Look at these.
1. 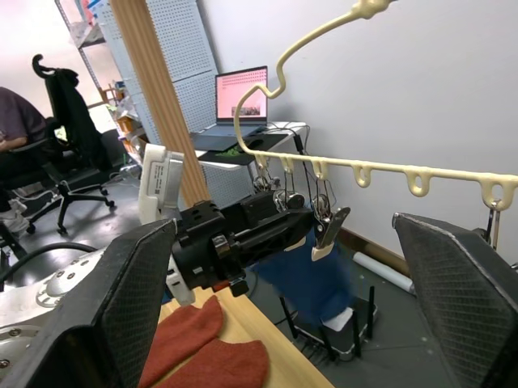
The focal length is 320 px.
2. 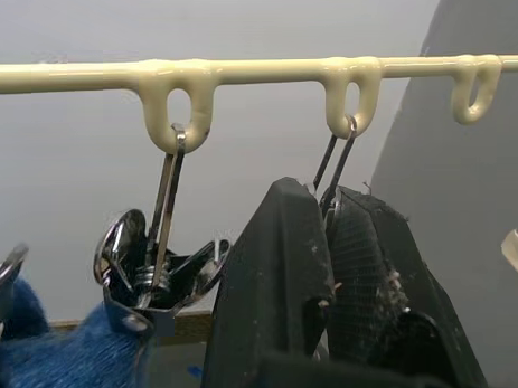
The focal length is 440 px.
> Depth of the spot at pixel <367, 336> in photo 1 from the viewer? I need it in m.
approximately 1.124 metres
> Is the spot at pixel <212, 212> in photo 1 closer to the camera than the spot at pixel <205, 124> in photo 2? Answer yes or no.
no
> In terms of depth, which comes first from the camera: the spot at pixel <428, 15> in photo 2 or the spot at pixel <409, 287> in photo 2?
the spot at pixel <409, 287> in photo 2
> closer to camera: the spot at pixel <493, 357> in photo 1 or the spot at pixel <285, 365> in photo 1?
the spot at pixel <493, 357> in photo 1
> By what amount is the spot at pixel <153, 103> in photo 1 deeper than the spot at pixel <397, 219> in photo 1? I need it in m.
approximately 0.369 metres
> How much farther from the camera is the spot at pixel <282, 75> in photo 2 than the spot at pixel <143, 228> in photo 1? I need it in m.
0.021 metres
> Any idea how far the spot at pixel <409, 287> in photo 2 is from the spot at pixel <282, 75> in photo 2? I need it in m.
approximately 0.066 metres
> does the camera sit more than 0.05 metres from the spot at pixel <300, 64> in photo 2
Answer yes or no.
yes
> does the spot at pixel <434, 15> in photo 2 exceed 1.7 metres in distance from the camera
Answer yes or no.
no
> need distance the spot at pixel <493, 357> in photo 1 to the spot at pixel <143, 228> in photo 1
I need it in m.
approximately 0.088 metres
